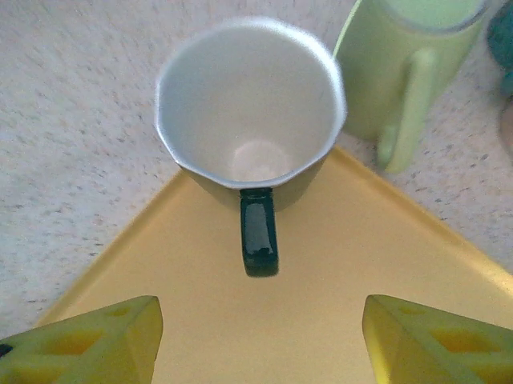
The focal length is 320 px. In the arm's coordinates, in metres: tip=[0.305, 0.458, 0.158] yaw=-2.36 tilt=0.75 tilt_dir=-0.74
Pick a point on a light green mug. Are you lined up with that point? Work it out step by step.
Light green mug: at (401, 50)
Going straight down, the gripper lands at: (269, 298)
Error right in the image ≈ 0.073 m
Error up in the image ≈ 0.126 m
Image right, in the arm's axes = (cos(yaw), sin(yaw)) = (cos(-2.36), sin(-2.36)) = (-0.710, -0.704)
Image up, in the arm's axes = (-sin(yaw), cos(yaw)) = (0.704, -0.710)
Move = error right · image right + error up · image up = 0.073 · (-0.710, -0.704) + 0.126 · (0.704, -0.710) = (0.037, -0.141) m
Goal = tip + move = (0.305, 0.458) + (0.037, -0.141) = (0.342, 0.317) m
Length of the move = √(0.037² + (-0.141)²) = 0.146 m
Lined up (within 0.02 m)? 0.146 ≥ 0.02, so no
